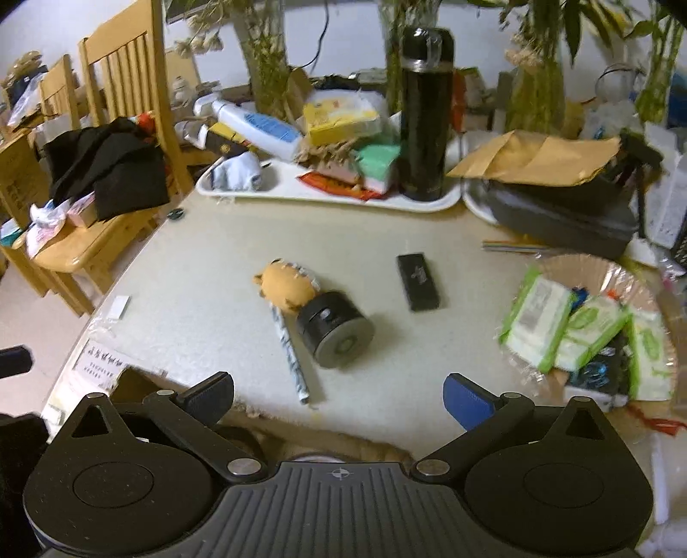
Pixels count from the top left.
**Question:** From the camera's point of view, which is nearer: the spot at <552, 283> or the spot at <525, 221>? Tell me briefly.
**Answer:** Closer: the spot at <552, 283>

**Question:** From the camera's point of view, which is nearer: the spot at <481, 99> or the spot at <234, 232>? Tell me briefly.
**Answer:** Closer: the spot at <234, 232>

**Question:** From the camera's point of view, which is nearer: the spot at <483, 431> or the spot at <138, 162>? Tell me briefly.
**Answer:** Closer: the spot at <483, 431>

